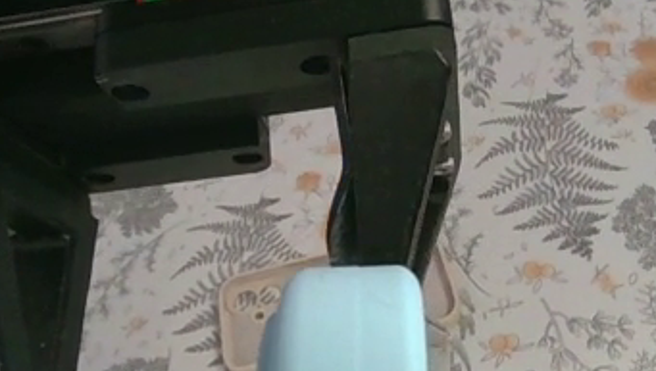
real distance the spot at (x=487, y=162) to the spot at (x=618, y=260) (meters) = 0.122
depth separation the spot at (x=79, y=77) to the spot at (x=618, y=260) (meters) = 0.341
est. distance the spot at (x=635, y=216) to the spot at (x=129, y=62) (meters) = 0.453
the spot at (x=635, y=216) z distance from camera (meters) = 0.544
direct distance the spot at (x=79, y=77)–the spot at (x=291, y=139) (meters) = 0.476
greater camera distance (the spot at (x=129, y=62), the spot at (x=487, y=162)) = spot at (x=487, y=162)
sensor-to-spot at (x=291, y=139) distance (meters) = 0.658
